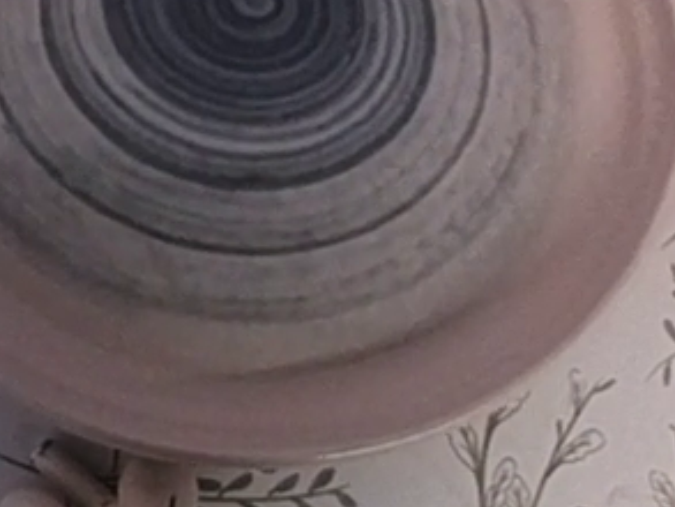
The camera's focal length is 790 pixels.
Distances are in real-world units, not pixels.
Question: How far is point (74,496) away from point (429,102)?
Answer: around 0.105 metres

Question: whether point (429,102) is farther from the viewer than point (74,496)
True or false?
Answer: true

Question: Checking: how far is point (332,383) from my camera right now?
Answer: around 0.143 metres

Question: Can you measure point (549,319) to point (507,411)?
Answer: around 0.027 metres

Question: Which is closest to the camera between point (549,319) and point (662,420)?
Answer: point (549,319)

